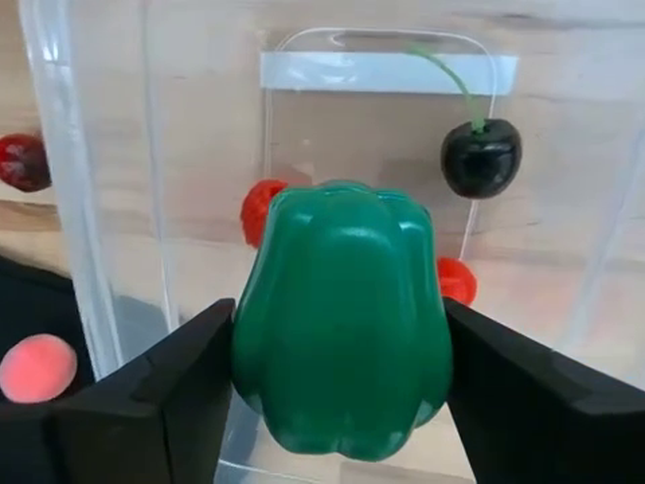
<question>In the photo, does the dark cherry appear to the left of the hand?</question>
<answer>Nope.</answer>
<question>What about the green pepper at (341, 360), within 0.02 m of the jaw tips?</question>
<answer>Nope.</answer>
<question>From the wrist camera's point of view, how high or low is the dark cherry relative to the gripper's aim? Measure in m.</question>
<answer>0.035 up</answer>
